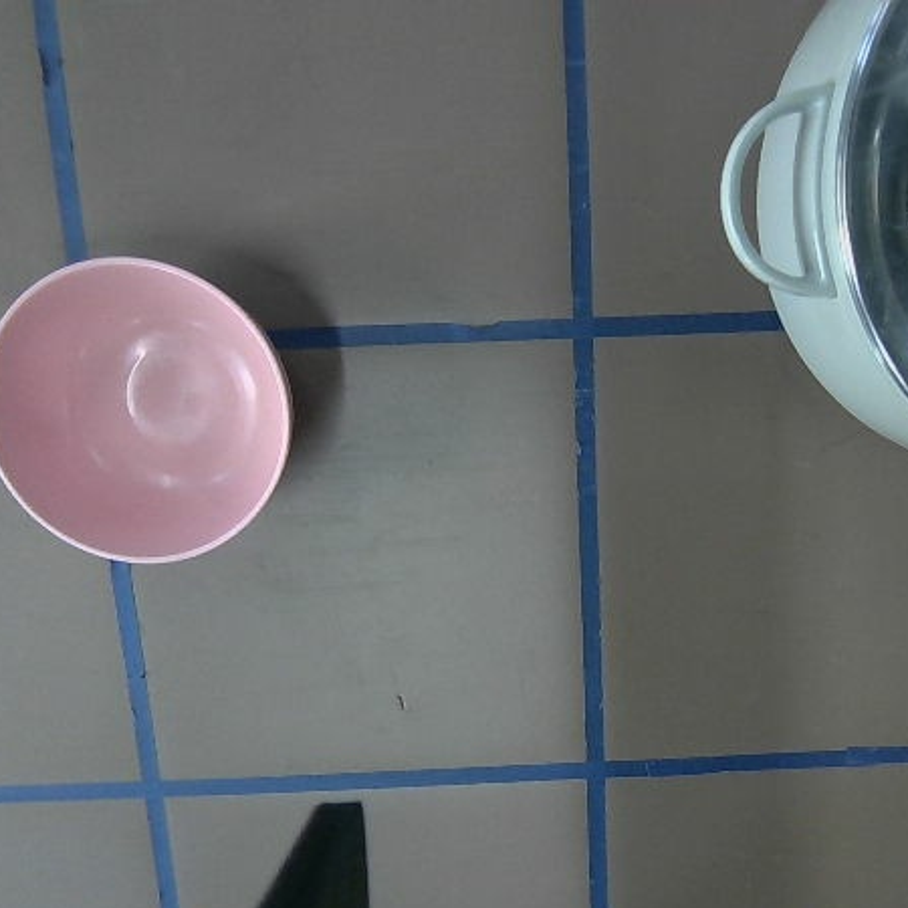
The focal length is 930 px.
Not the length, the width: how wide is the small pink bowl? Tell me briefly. 13.4 centimeters wide.
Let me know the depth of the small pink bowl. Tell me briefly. Around 45.2 centimeters.
